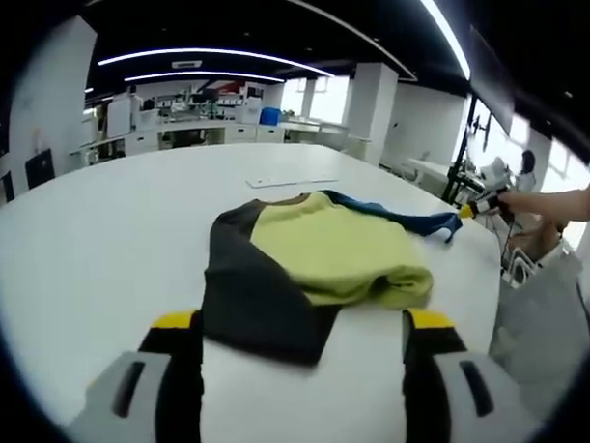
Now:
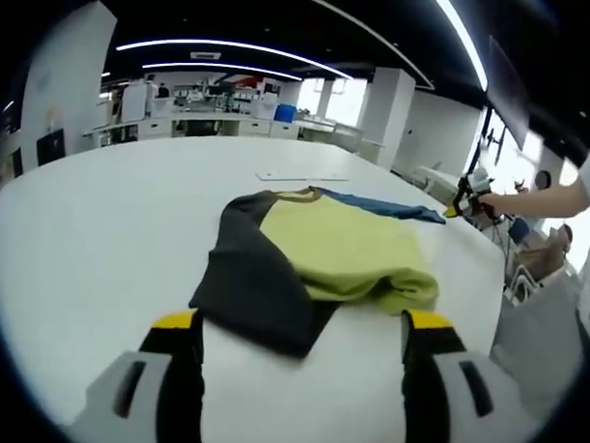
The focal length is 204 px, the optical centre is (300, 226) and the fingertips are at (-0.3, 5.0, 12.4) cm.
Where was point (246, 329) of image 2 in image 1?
[249, 344]
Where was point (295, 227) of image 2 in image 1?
[288, 235]
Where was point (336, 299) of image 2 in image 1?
[337, 302]
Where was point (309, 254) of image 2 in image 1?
[304, 261]
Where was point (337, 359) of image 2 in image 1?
[344, 360]
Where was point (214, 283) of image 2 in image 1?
[213, 302]
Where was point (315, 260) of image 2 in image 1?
[311, 266]
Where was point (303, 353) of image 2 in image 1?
[314, 358]
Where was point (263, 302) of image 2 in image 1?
[264, 314]
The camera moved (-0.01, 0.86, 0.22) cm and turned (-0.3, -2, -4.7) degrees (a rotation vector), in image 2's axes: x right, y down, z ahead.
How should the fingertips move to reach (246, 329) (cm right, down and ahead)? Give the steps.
In image 1: (249, 344)
Lens distortion: too large to triangulate
Depth ≈ 15.8 cm
Right of the camera ≈ -4.7 cm
Down from the camera ≈ 9.0 cm
Offset = (right, down, depth) − fingertips = (-4.7, 9.0, 15.8) − (-0.3, 5.0, 12.4) = (-4.4, 4.0, 3.4) cm
Is that point where the fingertips would close? no
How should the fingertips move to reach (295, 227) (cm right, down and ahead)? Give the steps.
In image 1: (288, 235)
Lens distortion: small
With the camera's turn undone = (288, 235) rotated by (0.3, 2, 4.7) degrees = (294, 233)
Disparity in y = 233 − 227 = 6 px, too small to triangulate
Depth ≈ 32.5 cm
Right of the camera = (x − centre x) × depth ÷ focal length = (295 − 300) × 32.5 ÷ 204 = -0.8 cm
Down from the camera = (y − centre y) × depth ÷ focal length = (227 − 226) × 32.5 ÷ 204 = 0.2 cm
Offset = (right, down, depth) − fingertips = (-0.8, 0.2, 32.5) − (-0.3, 5.0, 12.4) = (-0.5, -4.8, 20.1) cm
Is that point where the fingertips would close? no
